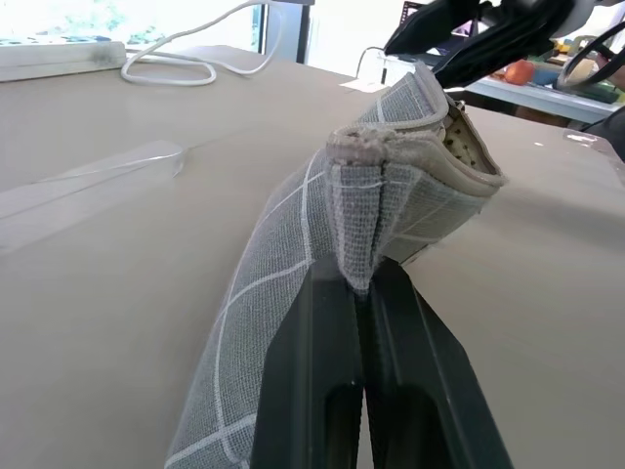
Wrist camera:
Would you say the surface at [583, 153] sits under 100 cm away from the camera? Yes
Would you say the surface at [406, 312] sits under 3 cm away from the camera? No
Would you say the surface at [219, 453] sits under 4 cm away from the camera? No
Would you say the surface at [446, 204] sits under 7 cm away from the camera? No
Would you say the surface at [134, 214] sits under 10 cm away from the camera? No
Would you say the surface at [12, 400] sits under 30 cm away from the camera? Yes
